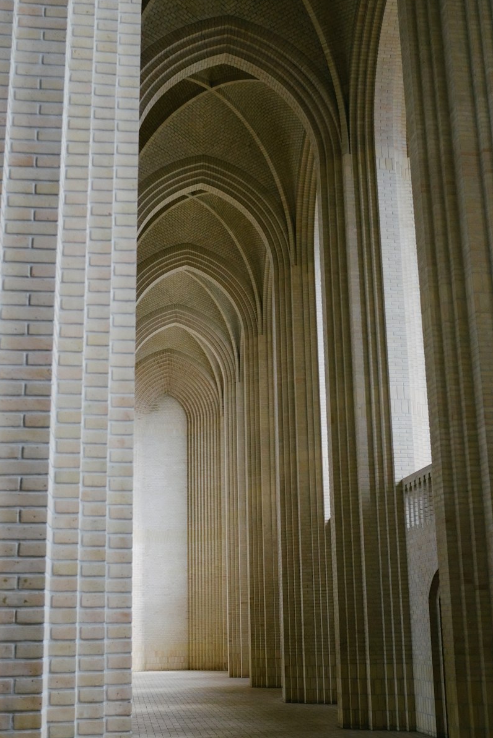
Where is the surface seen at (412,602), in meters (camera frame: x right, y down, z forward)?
(2.29, 3.22, 12.52)

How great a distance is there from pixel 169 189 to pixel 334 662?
37.0 feet

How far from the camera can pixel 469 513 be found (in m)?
8.82

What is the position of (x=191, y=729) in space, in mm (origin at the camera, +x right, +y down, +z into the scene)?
(-793, 5226, 13209)

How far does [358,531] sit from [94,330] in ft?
31.8

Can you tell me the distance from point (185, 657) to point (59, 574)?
31735mm

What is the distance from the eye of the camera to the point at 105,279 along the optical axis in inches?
178

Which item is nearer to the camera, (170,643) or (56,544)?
(56,544)

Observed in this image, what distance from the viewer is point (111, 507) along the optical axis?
425 cm

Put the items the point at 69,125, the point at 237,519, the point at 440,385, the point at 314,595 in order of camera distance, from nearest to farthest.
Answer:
the point at 69,125 < the point at 440,385 < the point at 314,595 < the point at 237,519

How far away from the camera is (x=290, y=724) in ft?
44.9

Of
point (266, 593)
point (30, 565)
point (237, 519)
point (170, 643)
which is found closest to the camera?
point (30, 565)

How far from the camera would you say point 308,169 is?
63.7 feet

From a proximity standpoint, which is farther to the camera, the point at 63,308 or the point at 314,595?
the point at 314,595

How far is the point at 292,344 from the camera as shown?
1993 centimetres

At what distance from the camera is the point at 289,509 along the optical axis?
1893cm

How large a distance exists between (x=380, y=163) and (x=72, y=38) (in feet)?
34.3

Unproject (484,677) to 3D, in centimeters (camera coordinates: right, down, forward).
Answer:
(219, 285, 837)

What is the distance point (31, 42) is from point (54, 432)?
6.15 ft

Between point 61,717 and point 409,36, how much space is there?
28.8 feet

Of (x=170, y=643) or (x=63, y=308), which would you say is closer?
(x=63, y=308)

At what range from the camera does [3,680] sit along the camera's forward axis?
3651 millimetres

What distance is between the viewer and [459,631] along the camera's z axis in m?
8.75
